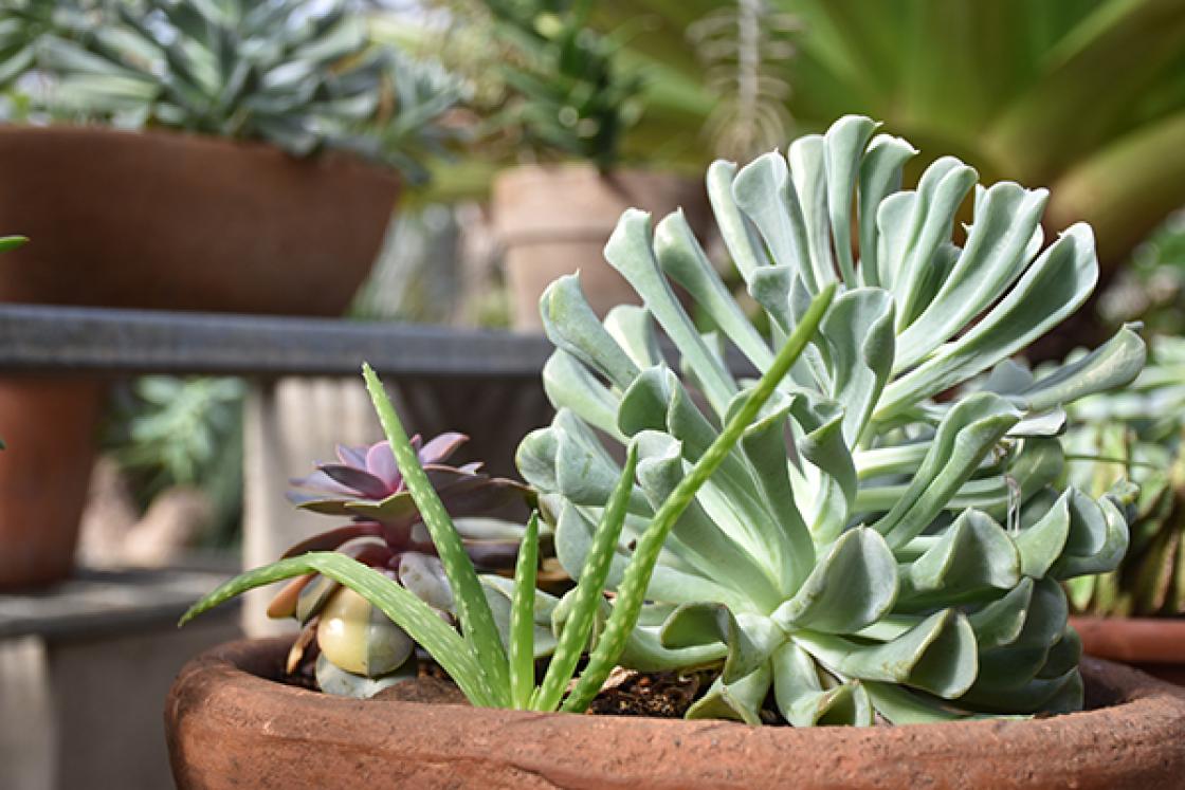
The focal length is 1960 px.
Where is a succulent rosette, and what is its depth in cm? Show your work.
Location: (388, 553)
Edges: (294, 667), (467, 437)
Span in pixels = sqrt((467 - 294)**2 + (667 - 437)**2) = 288 px
Real span ~ 8.9 cm
Distance = focal length * real span / span in pixels = 1960 * 8.9 / 288 = 60.6 cm
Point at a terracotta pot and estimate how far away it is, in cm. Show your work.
Location: (579, 226)
Edges: (507, 255), (702, 181)
Span in pixels = sqrt((702 - 507)**2 + (255 - 181)**2) = 209 px
Real span ~ 13.4 cm
Distance = focal length * real span / span in pixels = 1960 * 13.4 / 209 = 125.7 cm
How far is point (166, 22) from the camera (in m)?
1.06
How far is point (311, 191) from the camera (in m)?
1.08
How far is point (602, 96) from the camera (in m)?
1.26
